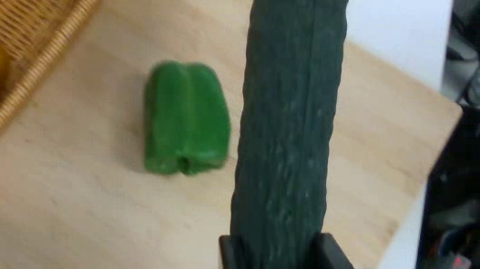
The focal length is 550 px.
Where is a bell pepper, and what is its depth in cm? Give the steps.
Position in the image: (187, 125)
Endpoints: (187, 64), (187, 174)
Apparent size = 174 - 64 = 110 px
Real size ~ 8.0 cm
Depth = focal length * real size / apparent size = 550 * 8.0 / 110 = 40.0 cm
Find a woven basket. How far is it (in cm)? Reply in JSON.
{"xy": [35, 21], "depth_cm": 44.9}
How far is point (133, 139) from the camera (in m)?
0.445
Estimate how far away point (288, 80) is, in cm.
18.9
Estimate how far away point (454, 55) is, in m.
1.088
